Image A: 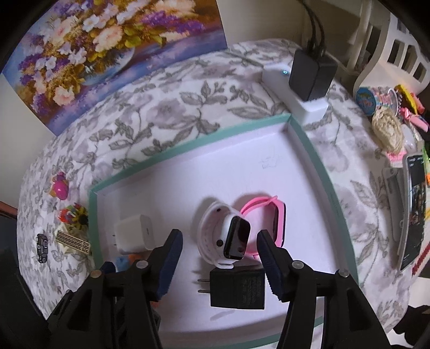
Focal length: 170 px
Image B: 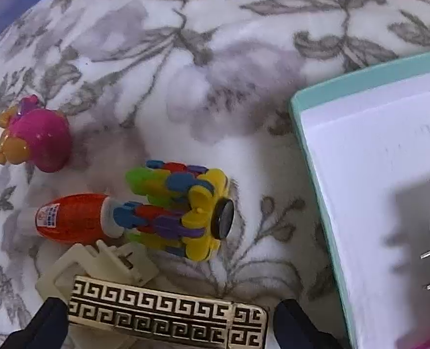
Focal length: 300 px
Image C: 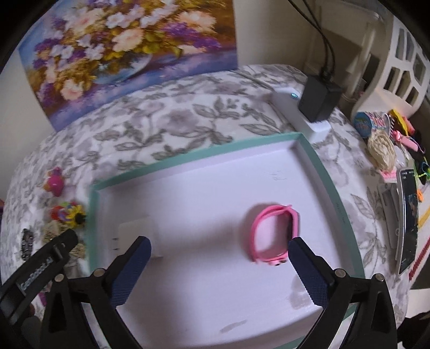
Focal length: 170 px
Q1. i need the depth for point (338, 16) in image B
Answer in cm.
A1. 14.7 centimeters

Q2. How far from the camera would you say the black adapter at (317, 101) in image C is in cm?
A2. 16.8 centimeters

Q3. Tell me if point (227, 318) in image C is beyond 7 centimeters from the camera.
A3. yes

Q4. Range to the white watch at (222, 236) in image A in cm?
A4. 12.5 centimeters

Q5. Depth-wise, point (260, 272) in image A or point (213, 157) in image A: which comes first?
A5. point (260, 272) in image A

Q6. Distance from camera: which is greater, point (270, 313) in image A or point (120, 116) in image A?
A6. point (120, 116) in image A

